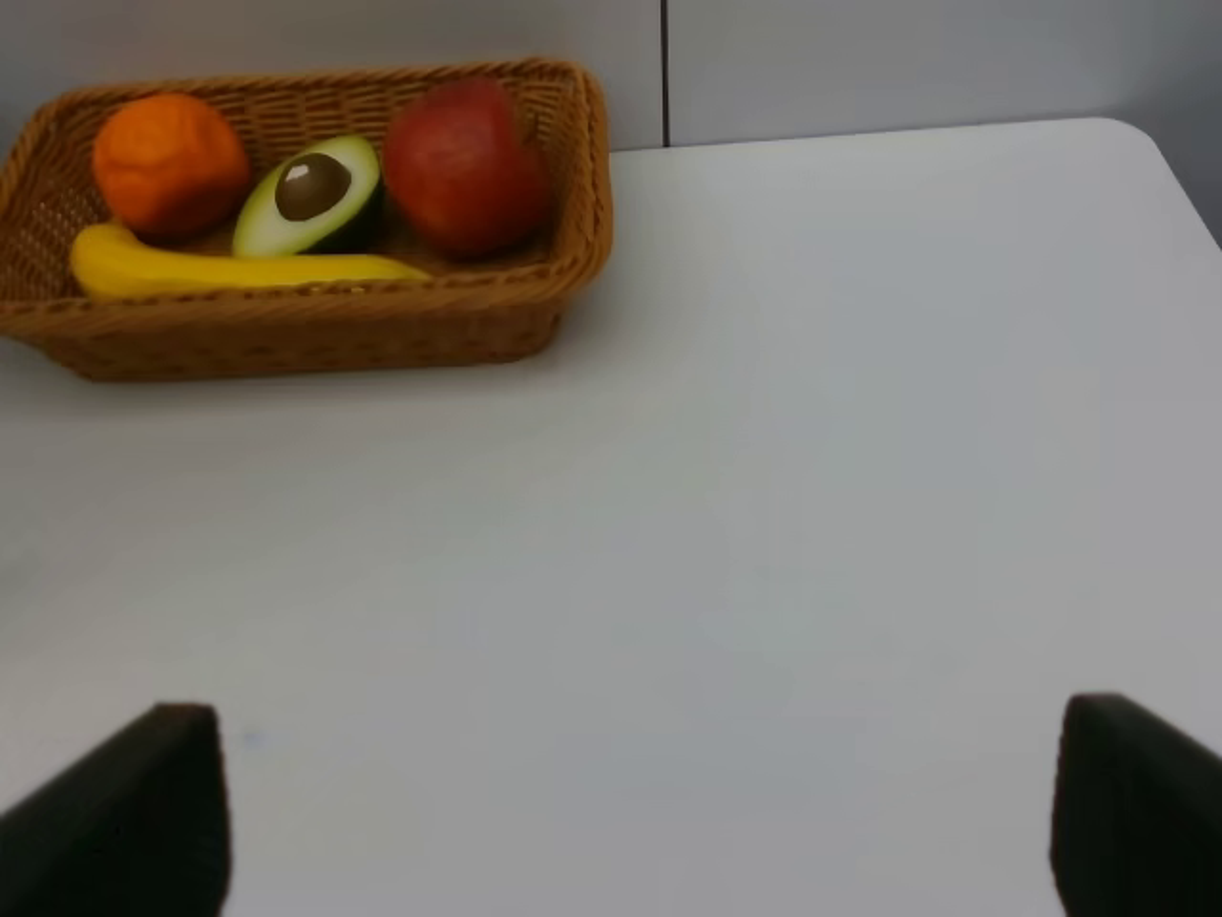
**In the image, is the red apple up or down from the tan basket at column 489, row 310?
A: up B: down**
A: up

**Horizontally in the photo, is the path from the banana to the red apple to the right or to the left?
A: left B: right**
B: right

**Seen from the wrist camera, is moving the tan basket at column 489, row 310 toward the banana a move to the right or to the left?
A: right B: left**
B: left

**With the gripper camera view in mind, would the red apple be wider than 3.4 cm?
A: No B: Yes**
B: Yes

